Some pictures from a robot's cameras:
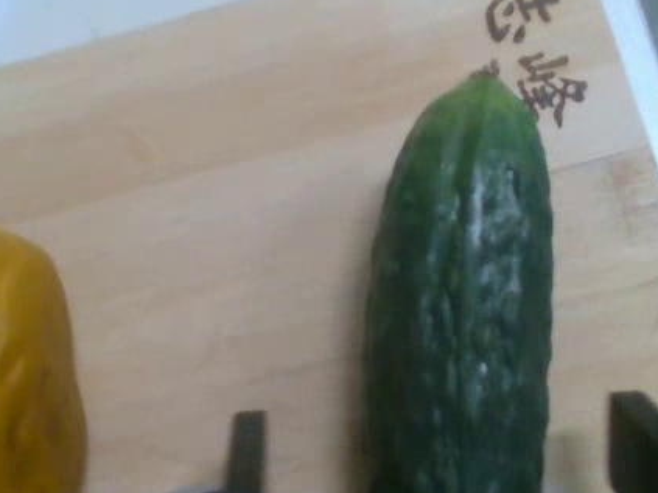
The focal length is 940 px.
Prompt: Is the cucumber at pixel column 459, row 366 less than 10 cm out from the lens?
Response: no

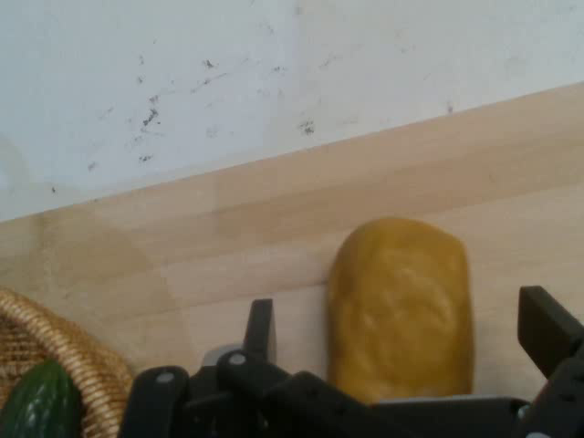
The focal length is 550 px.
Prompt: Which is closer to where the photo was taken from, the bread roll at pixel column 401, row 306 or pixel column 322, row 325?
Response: the bread roll at pixel column 401, row 306

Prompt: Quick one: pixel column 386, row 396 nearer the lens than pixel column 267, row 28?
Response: yes

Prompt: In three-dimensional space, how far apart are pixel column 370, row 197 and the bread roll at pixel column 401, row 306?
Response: 8.2 cm

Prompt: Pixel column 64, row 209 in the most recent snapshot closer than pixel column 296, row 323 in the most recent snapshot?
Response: no

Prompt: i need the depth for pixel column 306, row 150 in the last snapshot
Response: 29.1 cm

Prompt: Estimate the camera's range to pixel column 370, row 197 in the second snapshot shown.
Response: 27.5 cm

